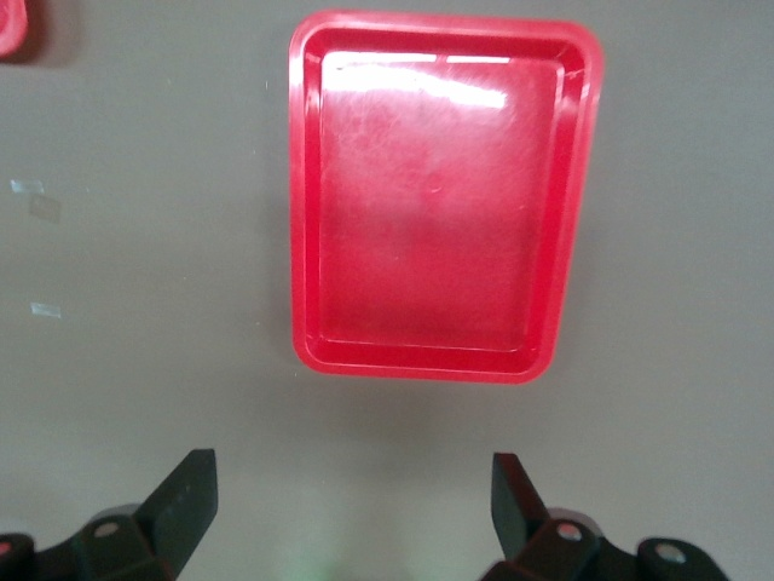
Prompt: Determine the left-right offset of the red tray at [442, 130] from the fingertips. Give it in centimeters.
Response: Right 6.2 cm.

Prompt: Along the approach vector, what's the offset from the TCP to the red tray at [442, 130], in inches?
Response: 11.6 in.

